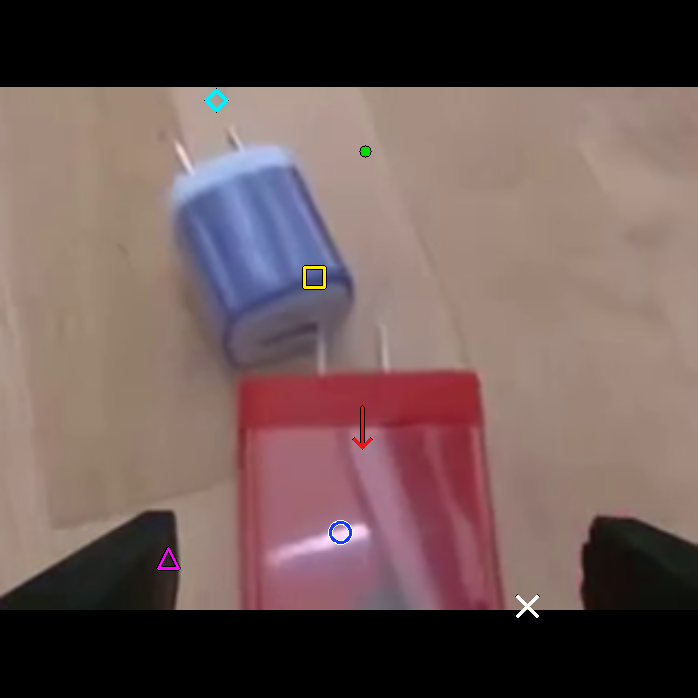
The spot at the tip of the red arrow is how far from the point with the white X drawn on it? 4.8 cm
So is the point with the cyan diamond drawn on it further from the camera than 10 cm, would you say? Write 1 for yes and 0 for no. 1
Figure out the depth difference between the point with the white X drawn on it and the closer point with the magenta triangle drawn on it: 5.9 cm
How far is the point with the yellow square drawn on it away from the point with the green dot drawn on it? 6.3 cm
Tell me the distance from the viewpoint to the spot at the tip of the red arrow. 14.0 cm
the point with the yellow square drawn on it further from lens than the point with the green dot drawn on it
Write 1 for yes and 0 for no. 0
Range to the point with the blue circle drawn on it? 13.3 cm
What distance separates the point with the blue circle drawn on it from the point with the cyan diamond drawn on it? 12.8 cm
